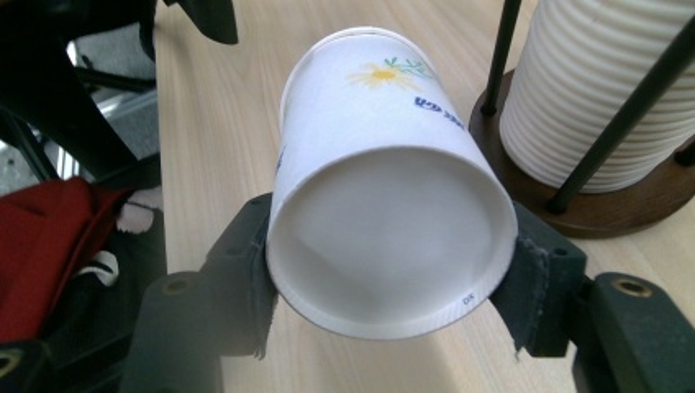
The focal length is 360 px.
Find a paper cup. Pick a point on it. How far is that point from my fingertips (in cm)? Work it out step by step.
Where the fingertips would meet: at (374, 216), depth: about 11.2 cm
Paper cup: at (392, 231), depth: about 6.6 cm
Ahead = object depth - fingertip depth = 6.6 - 11.2 = -4.6 cm
Right of the fingertips: about 0.0 cm
Down from the fingertips: about 0.0 cm
Total distance = sqrt(ahead^2 + right^2 + down^2) = sqrt((-4.6)^2 + 0.0^2 + 0.0^2) = 4.6 cm
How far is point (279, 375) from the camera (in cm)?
17.0
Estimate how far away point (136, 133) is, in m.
1.153
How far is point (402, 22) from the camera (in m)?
0.259
